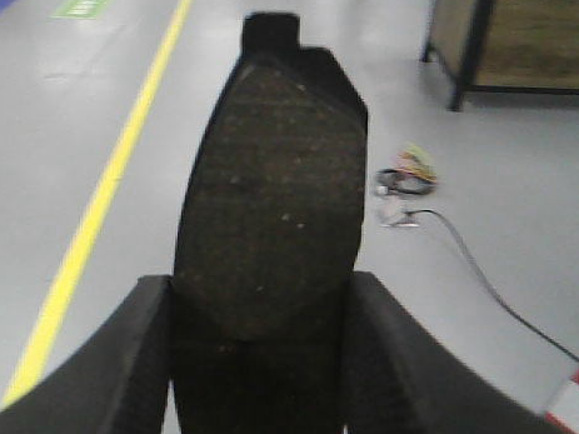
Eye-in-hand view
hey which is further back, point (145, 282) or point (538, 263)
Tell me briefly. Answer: point (538, 263)
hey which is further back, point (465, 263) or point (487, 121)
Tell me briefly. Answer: point (487, 121)
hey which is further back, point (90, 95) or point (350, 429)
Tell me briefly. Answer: point (90, 95)
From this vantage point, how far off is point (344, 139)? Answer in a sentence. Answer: It's 0.12 meters away.
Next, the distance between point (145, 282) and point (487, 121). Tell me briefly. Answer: 2.67 meters
